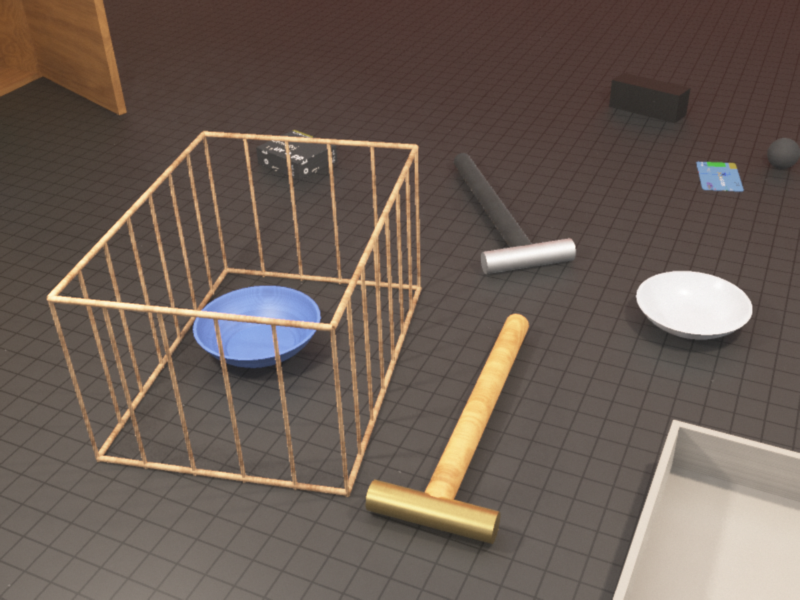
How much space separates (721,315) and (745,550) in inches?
12.88

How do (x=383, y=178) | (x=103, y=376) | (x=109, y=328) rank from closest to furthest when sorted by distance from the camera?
(x=109, y=328) < (x=103, y=376) < (x=383, y=178)

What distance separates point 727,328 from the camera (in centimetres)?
96.0

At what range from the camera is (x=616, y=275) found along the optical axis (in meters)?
1.07

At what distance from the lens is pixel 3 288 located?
108.4 cm

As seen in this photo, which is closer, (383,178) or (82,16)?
(383,178)

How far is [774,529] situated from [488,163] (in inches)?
28.38

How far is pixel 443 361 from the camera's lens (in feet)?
3.09

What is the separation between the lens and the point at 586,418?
2.833 feet

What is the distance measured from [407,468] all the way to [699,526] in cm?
25.3

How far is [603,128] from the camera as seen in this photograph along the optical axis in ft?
4.63

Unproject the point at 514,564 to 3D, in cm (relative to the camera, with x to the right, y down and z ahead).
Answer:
(9.2, 21.2, 72.4)

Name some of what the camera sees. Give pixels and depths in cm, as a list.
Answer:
- bowl (694, 304): 100.6 cm
- card (719, 176): 126.4 cm

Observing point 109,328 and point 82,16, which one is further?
point 82,16

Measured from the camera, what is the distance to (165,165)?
135.0 cm

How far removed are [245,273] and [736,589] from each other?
2.123ft

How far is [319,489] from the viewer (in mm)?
791

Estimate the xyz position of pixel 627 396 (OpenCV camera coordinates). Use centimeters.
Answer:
(22.4, 9.5, 88.8)
